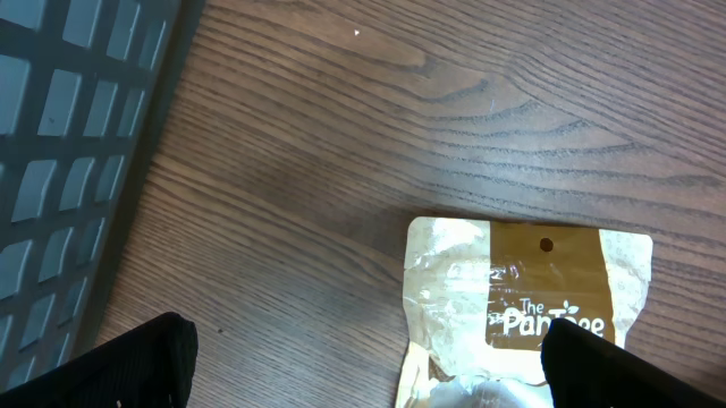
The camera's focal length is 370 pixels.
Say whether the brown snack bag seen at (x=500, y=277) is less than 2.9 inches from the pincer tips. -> nope
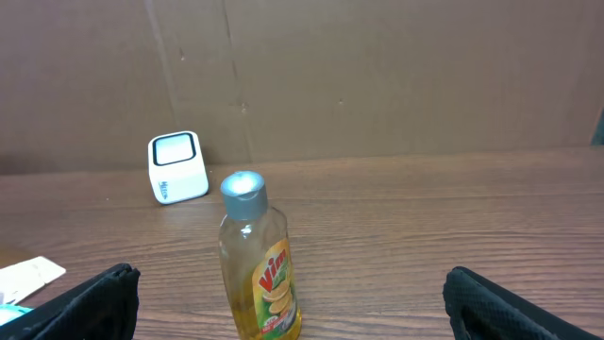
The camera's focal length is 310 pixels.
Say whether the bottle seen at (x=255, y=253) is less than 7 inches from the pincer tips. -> yep
